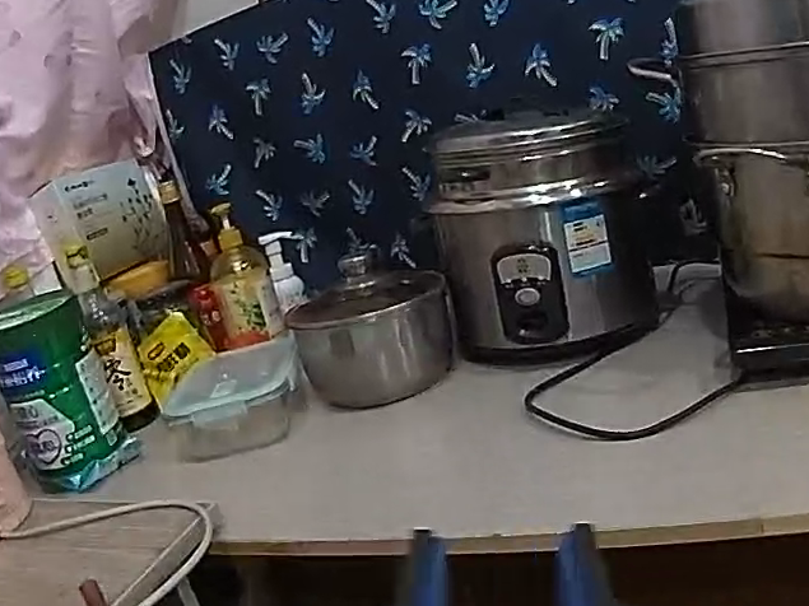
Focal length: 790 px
Can you tell whether the rice cooker located at (534, 197) is broader than 5 inches? (yes/no)
Yes
please estimate depth for the rice cooker located at (534, 197)
Give it in inches.
31.6 inches
